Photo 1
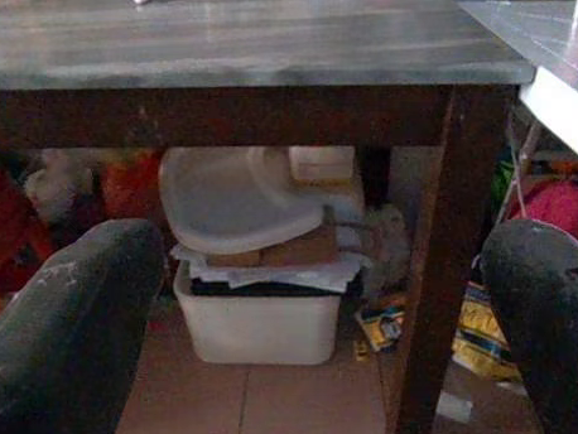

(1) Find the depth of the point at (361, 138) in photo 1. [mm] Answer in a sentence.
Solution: The camera is separated from the point at (361, 138) in photo 1 by 535 millimeters.
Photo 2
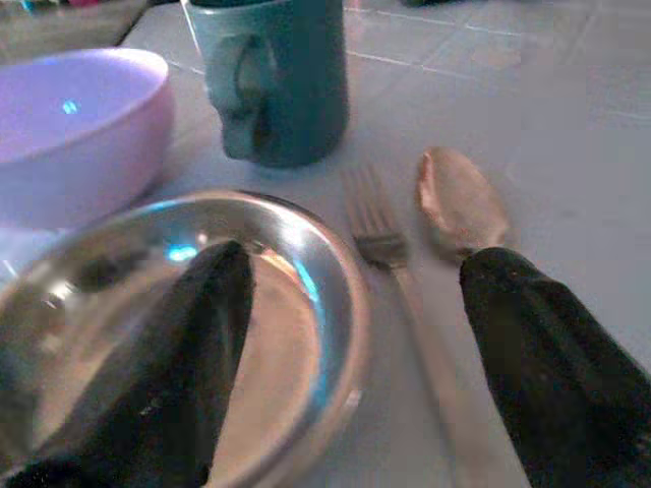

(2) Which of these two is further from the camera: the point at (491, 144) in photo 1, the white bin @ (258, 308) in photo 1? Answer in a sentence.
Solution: Of the pair the point at (491, 144) in photo 1 and the white bin @ (258, 308) in photo 1, the one farther out is the white bin @ (258, 308) in photo 1.
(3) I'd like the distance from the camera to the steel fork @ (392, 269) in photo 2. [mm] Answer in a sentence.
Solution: The camera is separated from the steel fork @ (392, 269) in photo 2 by 186 millimeters.
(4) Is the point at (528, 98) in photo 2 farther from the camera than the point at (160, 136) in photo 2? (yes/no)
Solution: Yes
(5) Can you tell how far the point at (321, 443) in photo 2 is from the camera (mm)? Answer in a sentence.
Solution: The point at (321, 443) in photo 2 appears at a camera distance of 119 millimeters.
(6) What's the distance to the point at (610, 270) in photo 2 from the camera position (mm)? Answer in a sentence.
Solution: From where the picture was taken, the point at (610, 270) in photo 2 is about 179 millimeters away.
